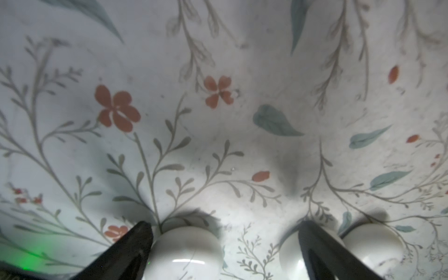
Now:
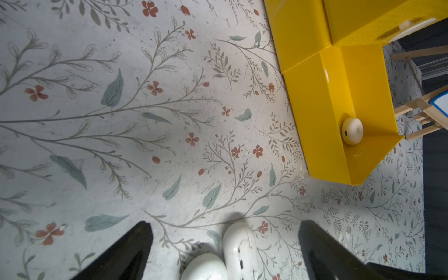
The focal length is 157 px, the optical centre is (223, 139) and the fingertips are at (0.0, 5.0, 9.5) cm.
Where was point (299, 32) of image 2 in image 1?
out of view
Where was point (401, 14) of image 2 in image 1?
out of view
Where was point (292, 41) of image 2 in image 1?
out of view
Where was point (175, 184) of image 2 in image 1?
[375, 133]
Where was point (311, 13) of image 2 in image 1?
out of view
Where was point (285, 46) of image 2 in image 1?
out of view
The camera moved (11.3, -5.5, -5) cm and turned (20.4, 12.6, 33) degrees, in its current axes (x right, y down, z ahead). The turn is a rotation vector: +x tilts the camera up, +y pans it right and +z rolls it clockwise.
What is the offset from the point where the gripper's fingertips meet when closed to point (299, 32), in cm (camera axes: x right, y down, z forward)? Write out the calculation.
In image 1: out of view, so can't triangulate
Depth by eye ≈ 19.2 cm
Right of the camera ≈ 9.3 cm
Down from the camera ≈ -12.3 cm
Offset = (right, down, depth) - fingertips = (9.3, -12.3, 19.2) - (0.0, 5.0, 9.5) = (9.3, -17.3, 9.7) cm
Between the fingers? no
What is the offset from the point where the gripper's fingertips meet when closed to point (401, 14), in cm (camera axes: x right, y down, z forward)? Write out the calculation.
In image 1: out of view, so can't triangulate
Depth by eye ≈ 14.3 cm
Right of the camera ≈ 16.2 cm
Down from the camera ≈ -10.7 cm
Offset = (right, down, depth) - fingertips = (16.2, -10.7, 14.3) - (0.0, 5.0, 9.5) = (16.2, -15.7, 4.8) cm
Between the fingers? no
